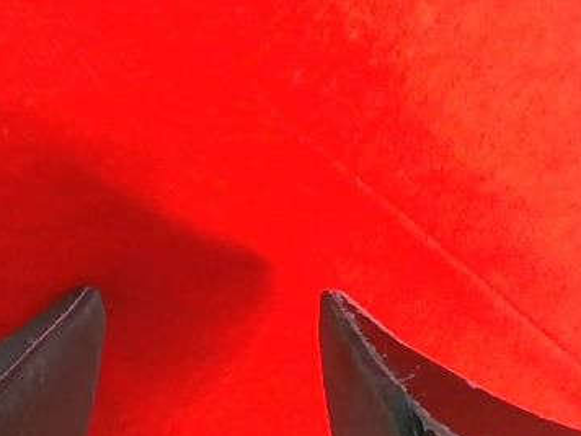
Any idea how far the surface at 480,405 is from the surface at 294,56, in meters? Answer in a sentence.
From the surface at 480,405 to the surface at 294,56 it is 0.098 m.
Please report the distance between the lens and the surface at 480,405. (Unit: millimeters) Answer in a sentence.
The surface at 480,405 is at a depth of 86 mm.
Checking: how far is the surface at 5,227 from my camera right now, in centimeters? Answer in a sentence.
The surface at 5,227 lies at roughly 13.3 cm from the camera.
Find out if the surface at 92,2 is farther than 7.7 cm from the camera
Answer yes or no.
Yes
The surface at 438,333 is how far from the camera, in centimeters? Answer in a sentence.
In camera coordinates, the surface at 438,333 has a depth of 19.7 cm.
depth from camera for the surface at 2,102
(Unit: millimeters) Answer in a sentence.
From the lens, the surface at 2,102 is about 127 mm away.
